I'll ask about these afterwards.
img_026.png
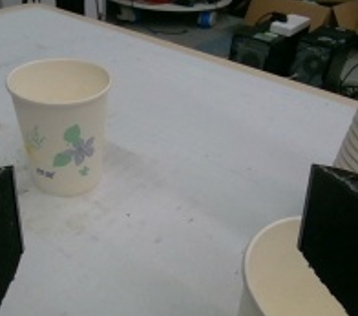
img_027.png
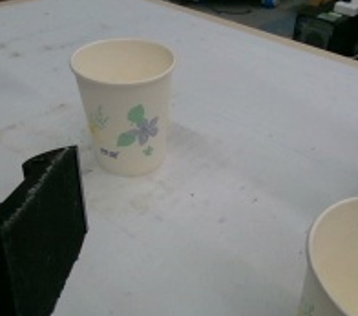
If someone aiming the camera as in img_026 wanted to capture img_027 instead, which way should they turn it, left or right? Left
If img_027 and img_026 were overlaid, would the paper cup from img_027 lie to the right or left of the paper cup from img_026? Right
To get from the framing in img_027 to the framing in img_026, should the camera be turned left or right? Right
